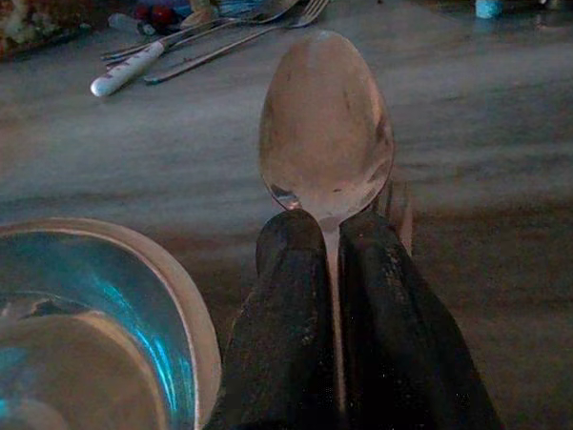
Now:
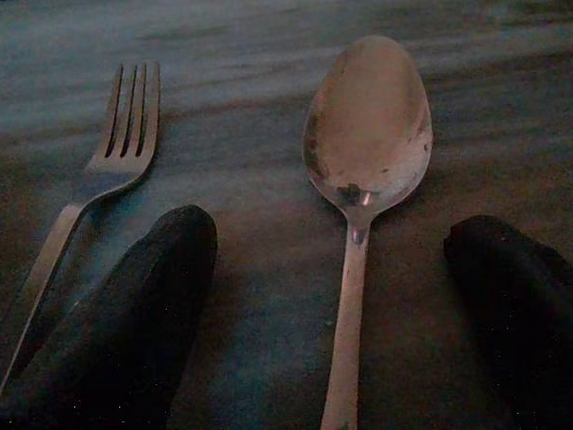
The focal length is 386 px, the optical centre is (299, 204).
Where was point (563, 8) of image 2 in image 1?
out of view
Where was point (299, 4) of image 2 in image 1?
[461, 92]
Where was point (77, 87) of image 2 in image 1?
[239, 182]
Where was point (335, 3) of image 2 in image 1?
[503, 91]
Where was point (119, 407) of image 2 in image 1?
on the gripper
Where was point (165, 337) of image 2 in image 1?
on the gripper
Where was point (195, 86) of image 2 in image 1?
hidden
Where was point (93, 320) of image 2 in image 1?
on the gripper
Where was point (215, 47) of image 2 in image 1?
hidden
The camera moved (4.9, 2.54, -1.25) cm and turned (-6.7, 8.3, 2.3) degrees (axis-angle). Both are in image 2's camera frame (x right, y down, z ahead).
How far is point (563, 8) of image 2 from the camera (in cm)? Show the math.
In image 1: out of view, so can't triangulate
Depth by eye ≈ 17.1 cm
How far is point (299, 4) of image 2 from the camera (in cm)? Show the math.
In image 1: (461, 92)
Lens distortion: small
Without the rotation = (461, 92) rotated by (6.7, -8.3, -2.3) degrees = (398, 43)
Disparity in x = 398 − 299 = 99 px
Pixels from centre = 398 − 299 = 99 px
Depth = (focal length × move right − pixels from centre × move ahead) / disparity = (386 × 4.9 − 99 × (-1.25)) / 99 = (1891.4 − (-123.75)) / 99 = 2015.15 / 99 = 20.4 cm
